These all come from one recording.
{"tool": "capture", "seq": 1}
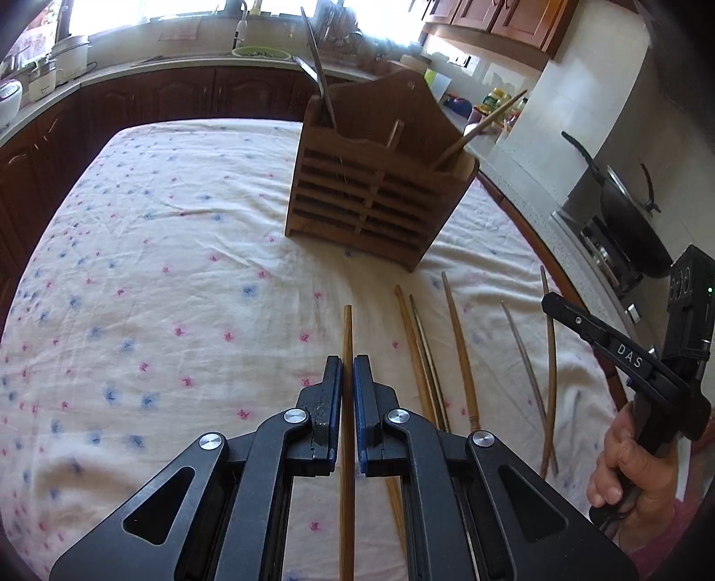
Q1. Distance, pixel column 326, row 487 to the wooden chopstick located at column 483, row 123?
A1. The distance is about 31.3cm.

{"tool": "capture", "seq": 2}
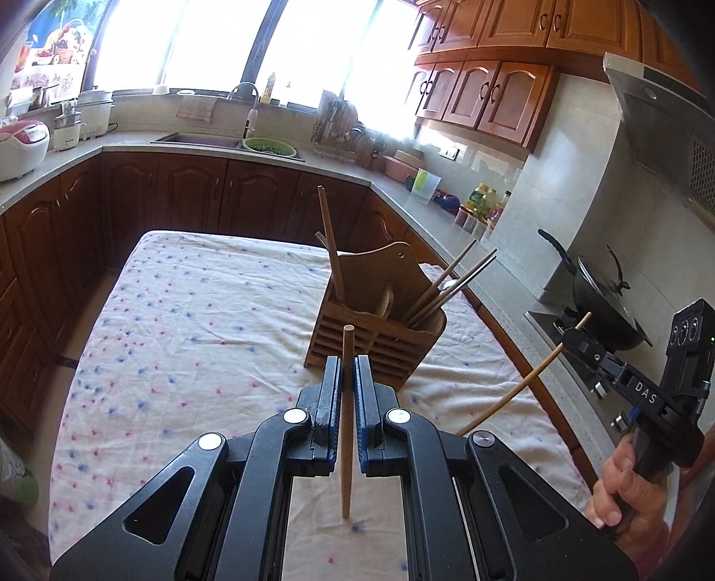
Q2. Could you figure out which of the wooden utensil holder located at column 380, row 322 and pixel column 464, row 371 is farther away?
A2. The more distant is pixel column 464, row 371.

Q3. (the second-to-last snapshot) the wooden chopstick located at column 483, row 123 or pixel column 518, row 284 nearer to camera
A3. The wooden chopstick located at column 483, row 123, by the look of it.

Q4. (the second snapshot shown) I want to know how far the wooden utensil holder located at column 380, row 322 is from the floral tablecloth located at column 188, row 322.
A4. About 26.3cm apart.

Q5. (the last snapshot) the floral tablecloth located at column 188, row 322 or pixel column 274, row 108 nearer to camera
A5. The floral tablecloth located at column 188, row 322 is nearer the lens.

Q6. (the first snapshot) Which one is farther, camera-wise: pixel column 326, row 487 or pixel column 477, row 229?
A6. Pixel column 477, row 229 sits farther back.

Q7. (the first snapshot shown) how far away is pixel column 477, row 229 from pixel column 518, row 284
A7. Straight line: 11.5cm.

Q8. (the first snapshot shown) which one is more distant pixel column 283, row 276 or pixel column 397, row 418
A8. Pixel column 283, row 276 is further.

